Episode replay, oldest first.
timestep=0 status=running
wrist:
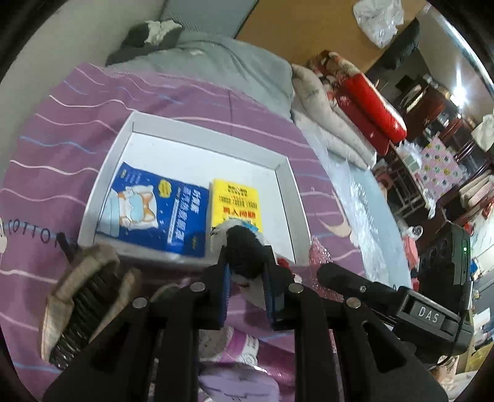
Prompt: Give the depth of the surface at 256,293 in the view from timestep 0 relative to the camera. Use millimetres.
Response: around 114 millimetres

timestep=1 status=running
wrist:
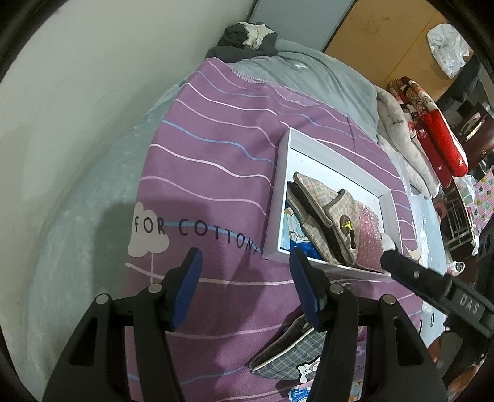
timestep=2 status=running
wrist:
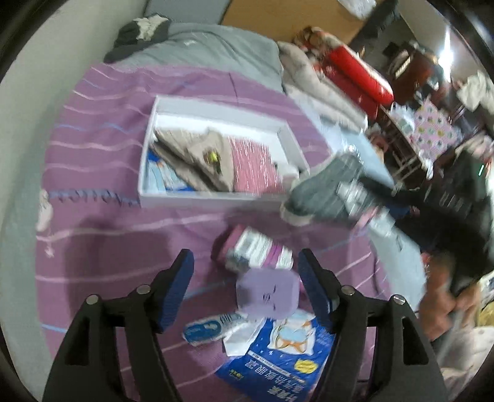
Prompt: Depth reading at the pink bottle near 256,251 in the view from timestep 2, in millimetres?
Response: around 198 millimetres

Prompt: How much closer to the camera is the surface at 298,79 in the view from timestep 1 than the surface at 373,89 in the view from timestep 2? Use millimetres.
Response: 158 millimetres

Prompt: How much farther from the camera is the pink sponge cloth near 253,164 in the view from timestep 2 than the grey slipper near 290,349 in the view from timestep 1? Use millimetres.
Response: 139 millimetres

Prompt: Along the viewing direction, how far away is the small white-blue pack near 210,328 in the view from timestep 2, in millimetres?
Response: around 157 millimetres

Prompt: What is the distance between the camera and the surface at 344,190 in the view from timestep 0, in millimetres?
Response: around 468 millimetres

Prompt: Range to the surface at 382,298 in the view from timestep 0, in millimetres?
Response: around 87 millimetres

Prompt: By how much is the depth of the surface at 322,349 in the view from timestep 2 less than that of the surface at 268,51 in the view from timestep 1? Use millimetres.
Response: 397 millimetres

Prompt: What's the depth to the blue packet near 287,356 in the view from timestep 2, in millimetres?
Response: around 150 millimetres

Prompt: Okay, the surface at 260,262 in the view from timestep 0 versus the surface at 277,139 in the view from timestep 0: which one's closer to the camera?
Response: the surface at 260,262 in the view from timestep 0

